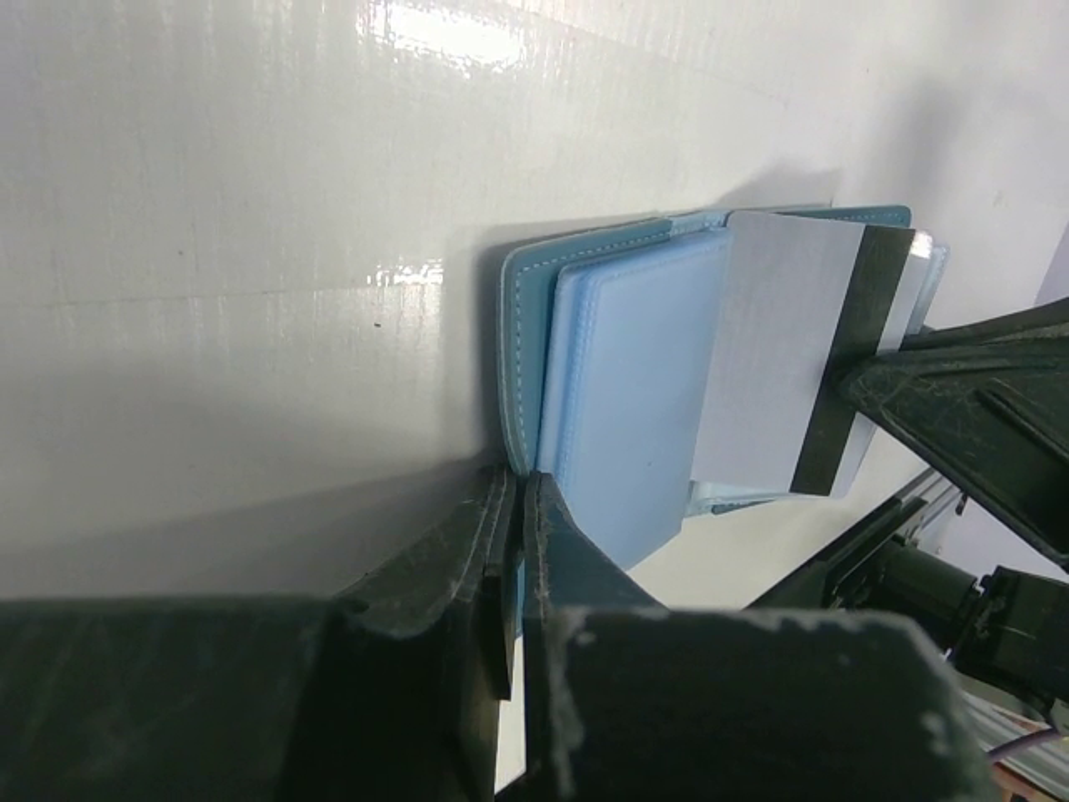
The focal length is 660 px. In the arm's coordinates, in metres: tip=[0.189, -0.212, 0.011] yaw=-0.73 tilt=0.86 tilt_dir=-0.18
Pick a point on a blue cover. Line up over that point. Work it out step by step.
Blue cover: at (625, 391)
Where the gripper would land: (498, 463)
Gap right in the image ~ 0.029 m
Gap up in the image ~ 0.014 m
Image right, in the arm's axes = (cos(yaw), sin(yaw)) = (cos(-0.73), sin(-0.73)) = (0.745, -0.667)
Image up, in the arm's axes = (-sin(yaw), cos(yaw)) = (0.667, 0.745)
Move = gap right * image right + gap up * image up = 0.029 * (0.745, -0.667) + 0.014 * (0.667, 0.745) = (0.031, -0.009) m
Target = tip + move = (0.189, -0.212) + (0.031, -0.009) = (0.220, -0.221) m
Distance to move = sqrt(0.031**2 + (-0.009)**2) = 0.032 m
Lined up to begin with (within 0.02 m)? 0.032 >= 0.02, so no
